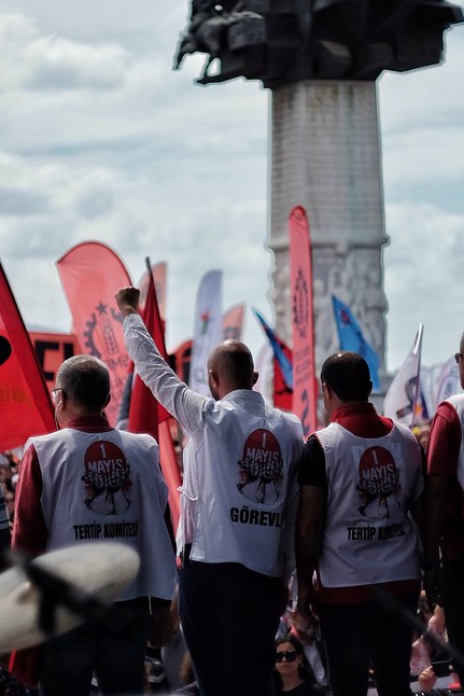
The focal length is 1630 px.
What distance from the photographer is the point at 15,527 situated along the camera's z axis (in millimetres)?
5414

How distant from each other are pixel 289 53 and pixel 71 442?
63.3ft

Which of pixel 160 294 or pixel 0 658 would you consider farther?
pixel 160 294

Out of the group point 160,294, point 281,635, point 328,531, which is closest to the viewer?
point 328,531

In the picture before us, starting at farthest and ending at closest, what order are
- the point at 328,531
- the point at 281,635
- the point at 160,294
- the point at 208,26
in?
the point at 208,26 → the point at 160,294 → the point at 281,635 → the point at 328,531

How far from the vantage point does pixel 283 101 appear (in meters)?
24.8

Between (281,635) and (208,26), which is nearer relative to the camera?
(281,635)

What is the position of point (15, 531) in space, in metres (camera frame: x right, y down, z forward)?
(-0.71, 0.60, 5.40)

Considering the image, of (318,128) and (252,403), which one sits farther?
(318,128)

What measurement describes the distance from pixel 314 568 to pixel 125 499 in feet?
2.34

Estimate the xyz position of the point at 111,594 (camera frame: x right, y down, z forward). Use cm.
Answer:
(-30, 61, 404)

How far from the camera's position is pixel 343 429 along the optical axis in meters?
5.69

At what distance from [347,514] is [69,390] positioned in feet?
3.42

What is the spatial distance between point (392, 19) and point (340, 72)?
3.55 feet

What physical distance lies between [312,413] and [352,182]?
13829 mm

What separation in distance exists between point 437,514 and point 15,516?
145 cm

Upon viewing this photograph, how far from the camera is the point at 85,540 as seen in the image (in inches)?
210

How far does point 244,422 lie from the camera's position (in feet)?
18.6

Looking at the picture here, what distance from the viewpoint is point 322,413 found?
620 inches

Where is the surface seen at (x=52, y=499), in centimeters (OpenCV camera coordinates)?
(-59, 50, 540)

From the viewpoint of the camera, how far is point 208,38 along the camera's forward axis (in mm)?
23838

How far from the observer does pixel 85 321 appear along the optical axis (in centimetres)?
944

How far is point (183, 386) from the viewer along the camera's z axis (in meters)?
5.73
